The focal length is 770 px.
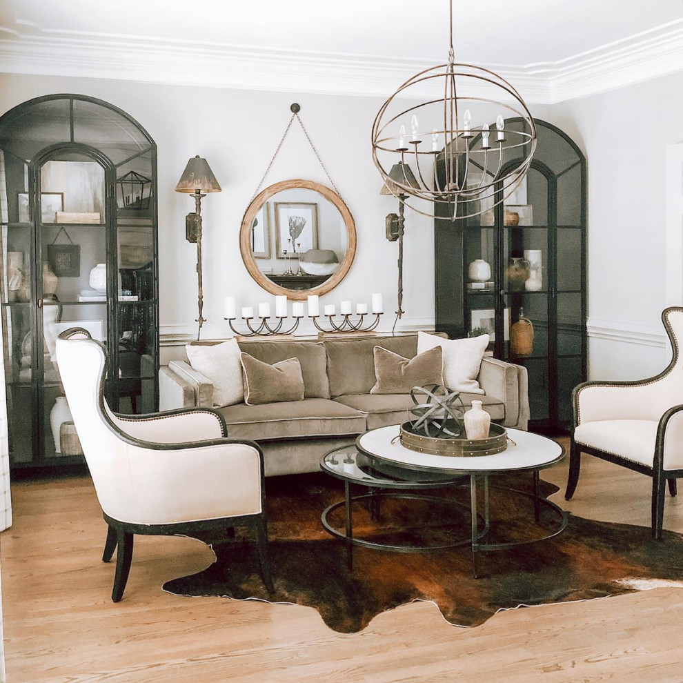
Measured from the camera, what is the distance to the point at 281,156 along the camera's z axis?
5.05 metres

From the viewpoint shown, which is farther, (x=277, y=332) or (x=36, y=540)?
(x=277, y=332)

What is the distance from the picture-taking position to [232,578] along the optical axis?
9.84 ft

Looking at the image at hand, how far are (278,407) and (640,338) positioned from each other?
94.3 inches

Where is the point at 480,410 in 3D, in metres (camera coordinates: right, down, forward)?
(0.58, 0.28, 3.19)

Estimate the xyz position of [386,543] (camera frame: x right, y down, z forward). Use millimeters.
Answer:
(197, 883, 3355)

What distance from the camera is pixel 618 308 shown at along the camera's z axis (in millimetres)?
5125

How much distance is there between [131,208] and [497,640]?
3134 millimetres

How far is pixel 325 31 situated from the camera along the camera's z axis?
4.32 meters

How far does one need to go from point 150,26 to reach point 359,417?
7.99ft

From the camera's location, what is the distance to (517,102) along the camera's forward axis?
547 centimetres

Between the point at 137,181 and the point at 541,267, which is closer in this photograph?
the point at 137,181

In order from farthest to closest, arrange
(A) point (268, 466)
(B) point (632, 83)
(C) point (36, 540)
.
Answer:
1. (B) point (632, 83)
2. (A) point (268, 466)
3. (C) point (36, 540)

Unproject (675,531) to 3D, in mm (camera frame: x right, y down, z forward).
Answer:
(1502, 856, 3465)

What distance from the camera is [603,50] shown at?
4.77 m

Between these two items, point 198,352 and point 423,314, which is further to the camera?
point 423,314

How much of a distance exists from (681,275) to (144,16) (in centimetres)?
339

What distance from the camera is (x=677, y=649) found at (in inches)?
94.7

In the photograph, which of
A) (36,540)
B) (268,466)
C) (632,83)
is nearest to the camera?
(36,540)

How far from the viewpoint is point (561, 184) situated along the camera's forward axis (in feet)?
17.3

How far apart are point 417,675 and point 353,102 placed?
12.8 ft

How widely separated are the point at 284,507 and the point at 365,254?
2.01m

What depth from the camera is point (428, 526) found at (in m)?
3.57
